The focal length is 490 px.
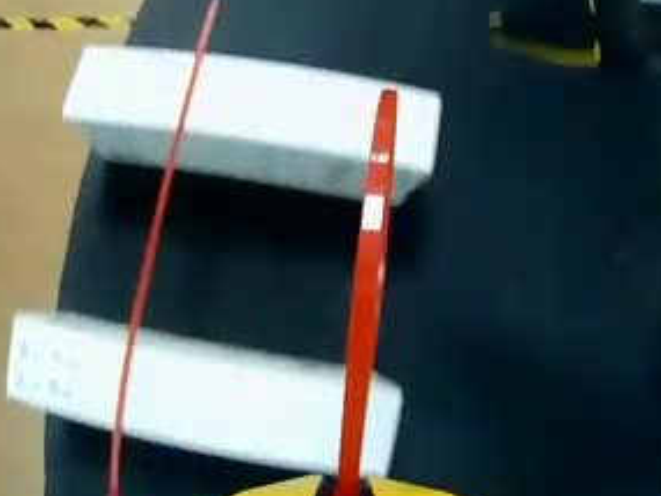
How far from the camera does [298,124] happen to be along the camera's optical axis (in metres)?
0.334

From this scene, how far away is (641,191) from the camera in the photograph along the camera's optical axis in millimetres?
477

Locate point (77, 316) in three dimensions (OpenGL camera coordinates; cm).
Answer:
(-23.1, -6.0, -40.3)

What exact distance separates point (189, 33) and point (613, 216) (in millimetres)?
485

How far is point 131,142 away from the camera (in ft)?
1.220

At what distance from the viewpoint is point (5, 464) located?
1061mm

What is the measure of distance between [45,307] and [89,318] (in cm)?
90.9

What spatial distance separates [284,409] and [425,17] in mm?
415

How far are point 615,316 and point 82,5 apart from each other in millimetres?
1589

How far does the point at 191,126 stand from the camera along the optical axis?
328 millimetres

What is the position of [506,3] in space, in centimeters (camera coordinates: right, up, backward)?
(20.1, 28.7, -49.5)

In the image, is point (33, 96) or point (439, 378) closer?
point (439, 378)

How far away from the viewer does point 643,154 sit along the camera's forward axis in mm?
484

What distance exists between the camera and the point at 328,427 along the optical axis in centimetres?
30.5

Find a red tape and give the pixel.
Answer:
(362,304)

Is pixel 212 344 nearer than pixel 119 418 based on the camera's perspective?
No

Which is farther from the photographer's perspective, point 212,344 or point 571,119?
point 571,119

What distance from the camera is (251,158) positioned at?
376 mm
